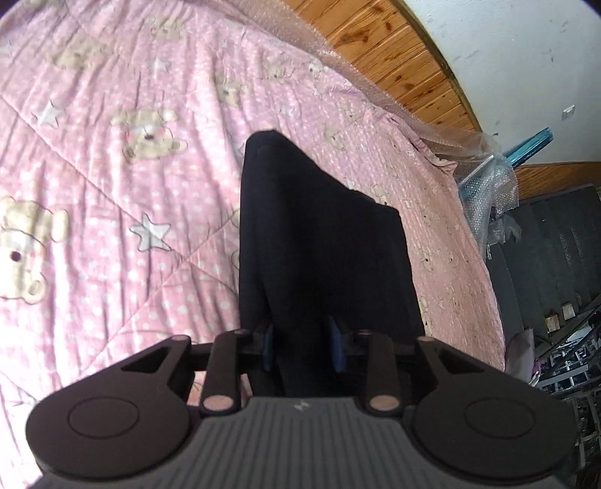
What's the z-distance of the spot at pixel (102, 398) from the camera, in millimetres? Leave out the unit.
51
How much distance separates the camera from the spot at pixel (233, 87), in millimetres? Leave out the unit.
263
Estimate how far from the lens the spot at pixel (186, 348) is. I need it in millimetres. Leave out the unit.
86
